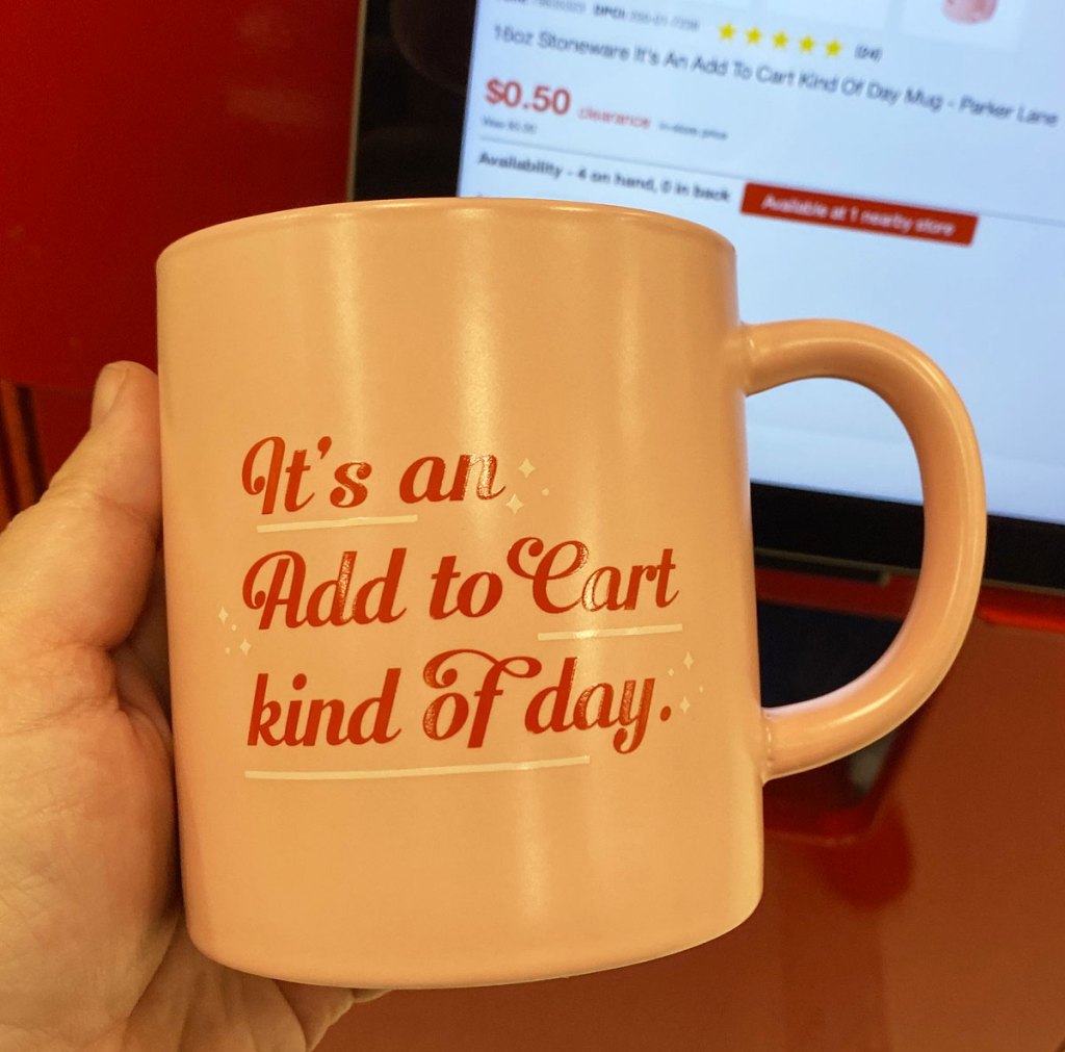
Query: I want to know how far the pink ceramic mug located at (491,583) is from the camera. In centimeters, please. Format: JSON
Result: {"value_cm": 19.5}
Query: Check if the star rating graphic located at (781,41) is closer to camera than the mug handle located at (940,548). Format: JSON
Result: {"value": false}
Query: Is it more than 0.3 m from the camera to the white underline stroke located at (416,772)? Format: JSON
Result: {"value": false}
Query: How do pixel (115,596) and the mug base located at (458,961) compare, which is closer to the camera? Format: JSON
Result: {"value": "mug base located at (458,961)"}
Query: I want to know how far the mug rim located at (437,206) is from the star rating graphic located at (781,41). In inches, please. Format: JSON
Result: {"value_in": 4.2}
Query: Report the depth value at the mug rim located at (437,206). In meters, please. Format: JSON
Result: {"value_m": 0.194}
